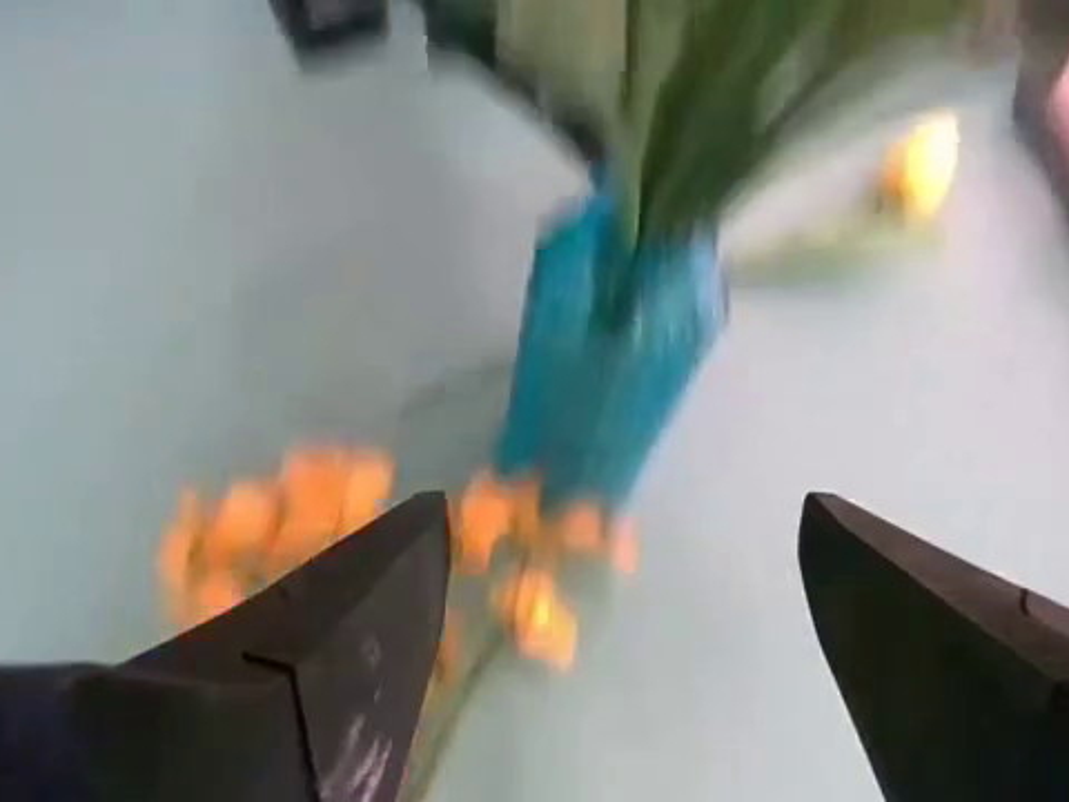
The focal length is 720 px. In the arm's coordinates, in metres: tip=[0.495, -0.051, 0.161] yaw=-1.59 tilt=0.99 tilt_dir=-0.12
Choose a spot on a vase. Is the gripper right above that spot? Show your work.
Vase: pixel (624, 308)
Spot straight below the gripper: (527, 734)
Error right in the image ~ 0.011 m
Error up in the image ~ 0.083 m
Image right, in the arm's axes = (cos(yaw), sin(yaw)) = (cos(-1.59), sin(-1.59)) = (-0.019, -1.000)
Image up, in the arm's axes = (-sin(yaw), cos(yaw)) = (1.000, -0.019)
Move = error right * image right + error up * image up = 0.011 * (-0.019, -1.000) + 0.083 * (1.000, -0.019) = (0.083, -0.013) m
Target = tip + move = (0.495, -0.051) + (0.083, -0.013) = (0.578, -0.064) m
Length of the move = sqrt(0.083**2 + (-0.013)**2) = 0.084 m
Lined up (within 0.02 m)? 0.084 >= 0.02, so no
